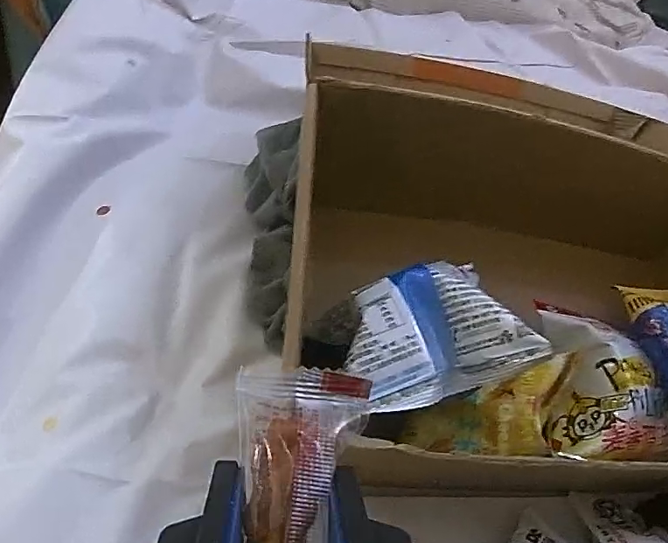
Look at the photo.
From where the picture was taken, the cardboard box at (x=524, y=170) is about 31 centimetres away.
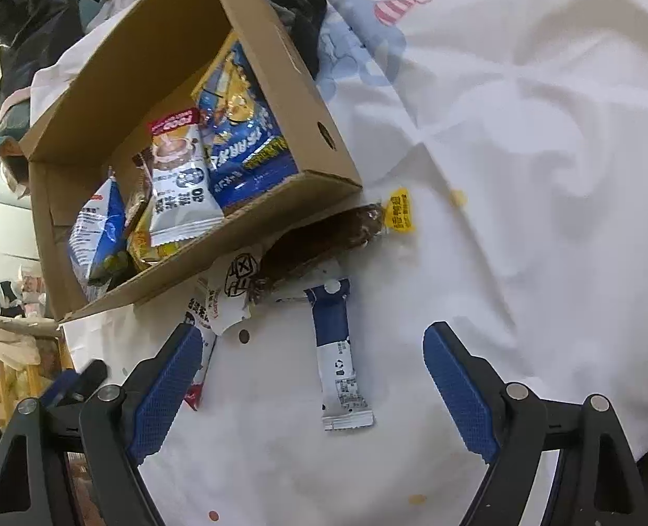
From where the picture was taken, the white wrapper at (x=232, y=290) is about 21 centimetres away.
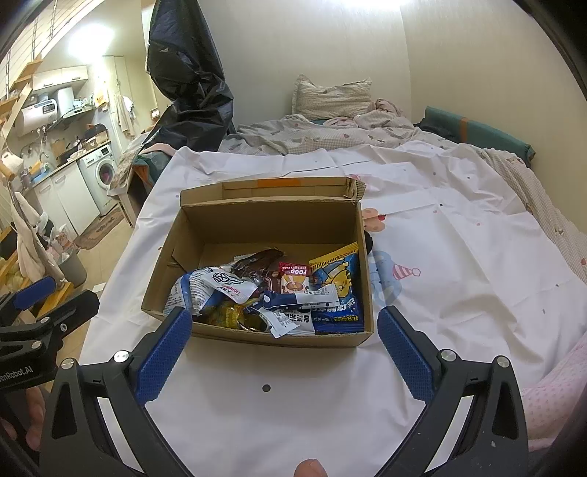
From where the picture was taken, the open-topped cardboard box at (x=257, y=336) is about 23 centimetres away.
